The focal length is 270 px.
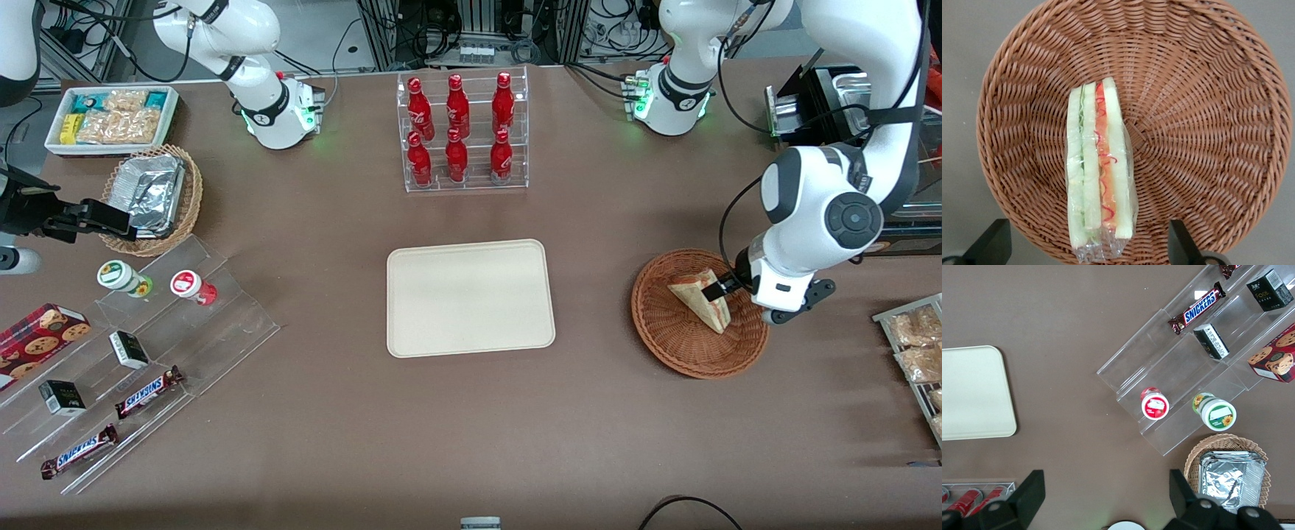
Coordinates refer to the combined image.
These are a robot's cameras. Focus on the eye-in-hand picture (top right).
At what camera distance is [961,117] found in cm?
31.0

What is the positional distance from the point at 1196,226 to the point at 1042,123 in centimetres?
20.2

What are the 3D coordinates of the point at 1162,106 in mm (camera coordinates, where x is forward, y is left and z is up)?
(279, -46, 27)

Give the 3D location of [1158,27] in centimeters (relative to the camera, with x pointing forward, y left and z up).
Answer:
(25.7, -3.8, 9.9)

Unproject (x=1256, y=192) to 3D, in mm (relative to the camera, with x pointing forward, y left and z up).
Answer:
(255, -131, -57)

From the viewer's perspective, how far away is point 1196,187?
11.74 inches

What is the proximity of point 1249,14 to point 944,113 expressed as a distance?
13.90 inches

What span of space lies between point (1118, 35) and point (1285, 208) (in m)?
0.27

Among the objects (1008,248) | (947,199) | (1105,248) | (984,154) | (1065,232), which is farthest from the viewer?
(947,199)

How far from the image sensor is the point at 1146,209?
308 mm

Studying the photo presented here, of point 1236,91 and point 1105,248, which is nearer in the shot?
point 1105,248

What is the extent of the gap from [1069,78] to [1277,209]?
282 millimetres

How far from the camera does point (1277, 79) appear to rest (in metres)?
0.23

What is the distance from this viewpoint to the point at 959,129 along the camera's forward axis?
0.31 m

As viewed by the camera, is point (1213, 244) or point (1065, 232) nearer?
point (1213, 244)

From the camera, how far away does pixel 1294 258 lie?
329mm

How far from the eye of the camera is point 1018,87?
0.27m

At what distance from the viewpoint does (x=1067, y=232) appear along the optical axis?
0.30 m

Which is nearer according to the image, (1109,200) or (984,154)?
(1109,200)

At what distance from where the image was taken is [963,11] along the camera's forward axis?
284 millimetres

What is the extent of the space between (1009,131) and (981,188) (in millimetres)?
105

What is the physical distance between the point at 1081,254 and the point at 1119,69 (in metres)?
0.17

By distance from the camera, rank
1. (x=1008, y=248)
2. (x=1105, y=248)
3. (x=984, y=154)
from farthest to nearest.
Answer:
(x=984, y=154)
(x=1105, y=248)
(x=1008, y=248)
